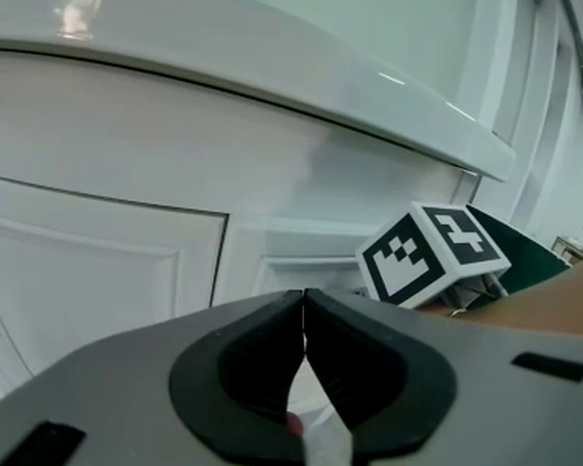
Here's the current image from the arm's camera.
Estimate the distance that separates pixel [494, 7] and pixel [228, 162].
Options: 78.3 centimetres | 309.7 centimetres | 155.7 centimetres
155.7 centimetres

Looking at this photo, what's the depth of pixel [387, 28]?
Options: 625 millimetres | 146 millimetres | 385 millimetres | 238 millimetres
625 millimetres

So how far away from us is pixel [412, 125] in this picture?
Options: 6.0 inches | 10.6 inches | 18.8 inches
6.0 inches

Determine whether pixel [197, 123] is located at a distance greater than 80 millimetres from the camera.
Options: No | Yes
Yes

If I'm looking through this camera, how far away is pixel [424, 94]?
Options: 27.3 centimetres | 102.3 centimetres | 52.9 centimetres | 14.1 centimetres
14.1 centimetres

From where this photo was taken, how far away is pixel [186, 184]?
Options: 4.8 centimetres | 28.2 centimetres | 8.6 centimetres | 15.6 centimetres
15.6 centimetres

